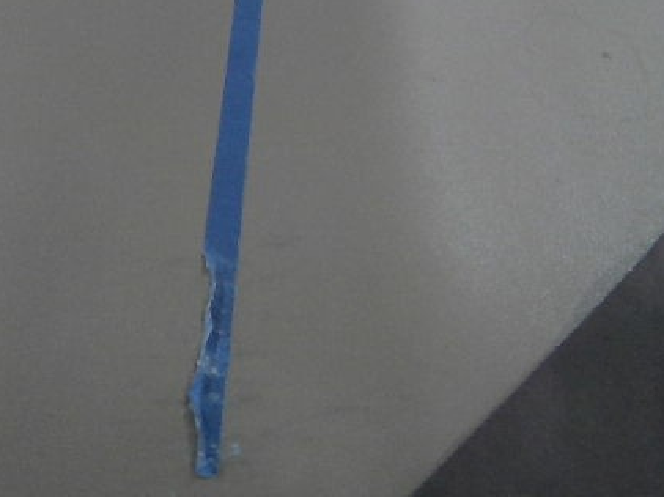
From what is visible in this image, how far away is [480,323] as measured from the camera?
0.646 feet

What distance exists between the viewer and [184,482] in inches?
6.82

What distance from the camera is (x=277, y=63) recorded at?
24.2 centimetres

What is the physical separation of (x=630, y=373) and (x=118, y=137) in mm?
160

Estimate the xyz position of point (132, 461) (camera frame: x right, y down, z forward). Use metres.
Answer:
(-0.048, 0.051, 0.175)

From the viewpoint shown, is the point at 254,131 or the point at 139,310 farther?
the point at 254,131

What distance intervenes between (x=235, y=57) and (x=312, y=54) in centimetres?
2.6

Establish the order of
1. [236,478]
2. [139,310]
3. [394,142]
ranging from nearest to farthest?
[236,478] < [139,310] < [394,142]

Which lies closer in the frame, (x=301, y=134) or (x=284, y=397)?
(x=284, y=397)

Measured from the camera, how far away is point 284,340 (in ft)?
0.630

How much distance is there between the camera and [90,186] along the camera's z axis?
0.214 m

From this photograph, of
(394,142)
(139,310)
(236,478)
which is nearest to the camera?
(236,478)

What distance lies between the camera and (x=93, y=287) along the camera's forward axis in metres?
0.198

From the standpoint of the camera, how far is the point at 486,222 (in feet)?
0.699

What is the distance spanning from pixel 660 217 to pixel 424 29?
0.099 m

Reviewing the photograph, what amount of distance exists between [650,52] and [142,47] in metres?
0.172

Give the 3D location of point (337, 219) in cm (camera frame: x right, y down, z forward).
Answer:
(0.2, -0.8, 21.2)

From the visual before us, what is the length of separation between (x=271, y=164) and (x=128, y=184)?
1.70 inches

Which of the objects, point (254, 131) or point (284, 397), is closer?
point (284, 397)

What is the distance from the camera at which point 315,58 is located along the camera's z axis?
0.798ft

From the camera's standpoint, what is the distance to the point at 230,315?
195 millimetres

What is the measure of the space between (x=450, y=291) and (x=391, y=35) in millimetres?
99

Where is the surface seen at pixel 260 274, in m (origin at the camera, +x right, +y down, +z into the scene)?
(-0.020, 0.007, 0.202)
